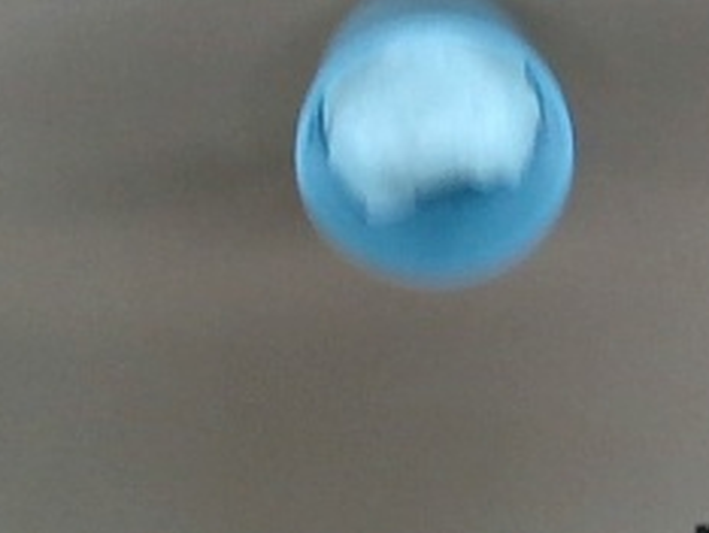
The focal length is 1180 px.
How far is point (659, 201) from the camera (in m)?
0.46
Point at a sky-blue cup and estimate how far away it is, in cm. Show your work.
Location: (459, 237)
Edges: (332, 42), (535, 246)
Apparent size = √((535 - 332)² + (246 - 42)²) = 288 px
Actual size ≈ 9.6 cm
Distance = focal length · actual size / apparent size = 1180 · 9.6 / 288 = 39.3 cm
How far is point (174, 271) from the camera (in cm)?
46.0
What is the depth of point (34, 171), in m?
0.44
